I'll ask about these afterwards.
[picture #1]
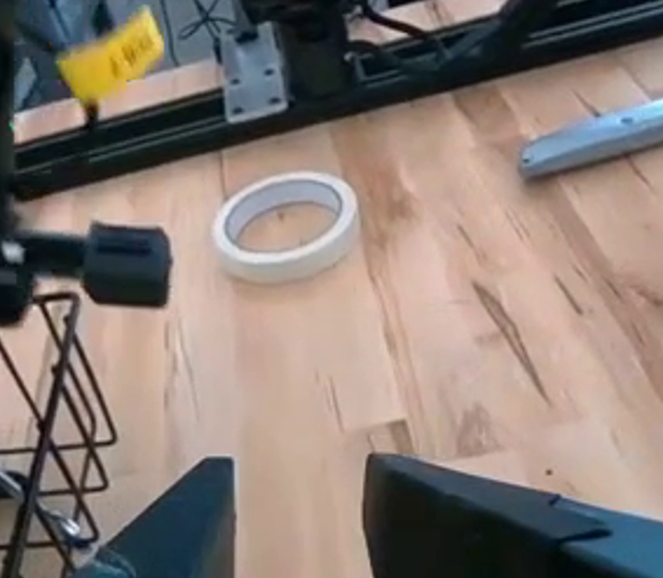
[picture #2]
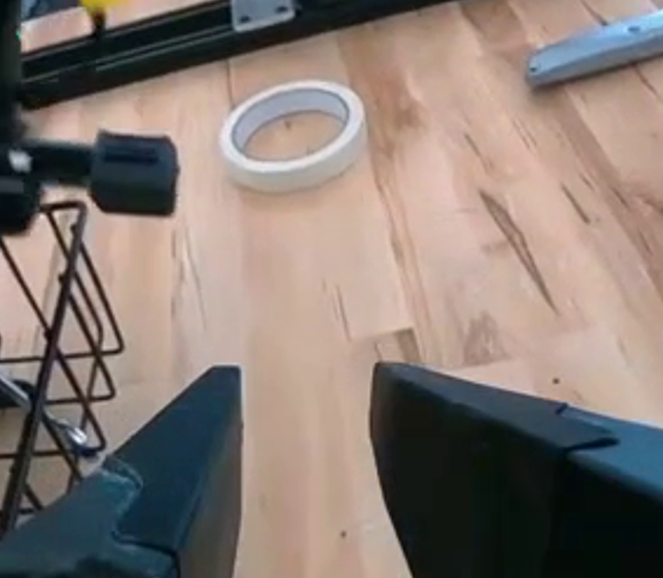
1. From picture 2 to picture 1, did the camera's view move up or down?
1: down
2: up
2
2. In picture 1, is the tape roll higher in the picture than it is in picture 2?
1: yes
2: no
2
